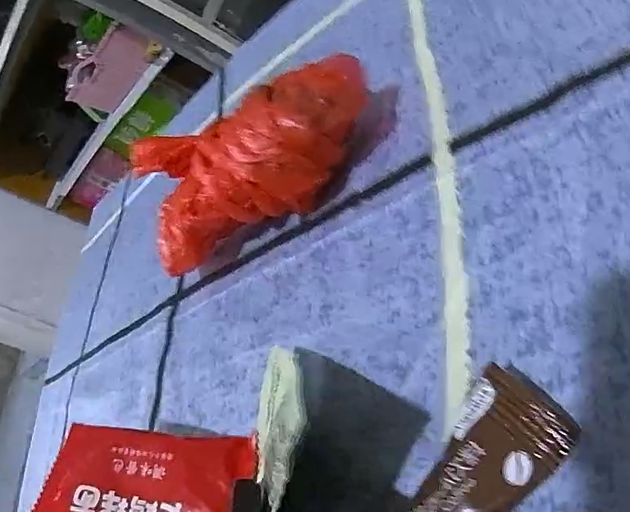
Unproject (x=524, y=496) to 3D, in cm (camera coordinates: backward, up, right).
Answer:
(-9.0, -4.7, 4.5)

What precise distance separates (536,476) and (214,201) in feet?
0.50

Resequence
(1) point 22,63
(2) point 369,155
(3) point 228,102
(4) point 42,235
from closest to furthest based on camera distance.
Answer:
(2) point 369,155 → (3) point 228,102 → (1) point 22,63 → (4) point 42,235

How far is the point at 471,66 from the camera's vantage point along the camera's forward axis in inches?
6.67

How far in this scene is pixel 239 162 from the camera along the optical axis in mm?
182

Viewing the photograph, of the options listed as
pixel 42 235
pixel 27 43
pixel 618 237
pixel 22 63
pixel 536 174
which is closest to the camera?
pixel 618 237

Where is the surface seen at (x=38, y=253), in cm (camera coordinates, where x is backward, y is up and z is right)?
(-119.0, 3.6, -71.5)

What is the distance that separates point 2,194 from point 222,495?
128.9 centimetres

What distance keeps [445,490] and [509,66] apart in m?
0.13

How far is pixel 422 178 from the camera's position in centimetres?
16.4

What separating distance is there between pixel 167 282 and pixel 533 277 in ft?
0.73

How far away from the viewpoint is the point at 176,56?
968 millimetres

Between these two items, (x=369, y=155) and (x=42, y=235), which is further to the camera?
(x=42, y=235)

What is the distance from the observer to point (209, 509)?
14.4cm

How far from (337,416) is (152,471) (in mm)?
71

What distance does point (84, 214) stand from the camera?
128.7 cm

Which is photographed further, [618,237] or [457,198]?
[457,198]

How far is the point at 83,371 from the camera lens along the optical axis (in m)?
0.35

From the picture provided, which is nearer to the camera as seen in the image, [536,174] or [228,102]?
[536,174]

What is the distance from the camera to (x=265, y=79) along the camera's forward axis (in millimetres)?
312

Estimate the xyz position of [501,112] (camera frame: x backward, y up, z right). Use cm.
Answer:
(-14.9, 4.8, 5.9)

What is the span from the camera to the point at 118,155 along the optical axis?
3.719 ft

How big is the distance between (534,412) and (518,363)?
0.055 ft
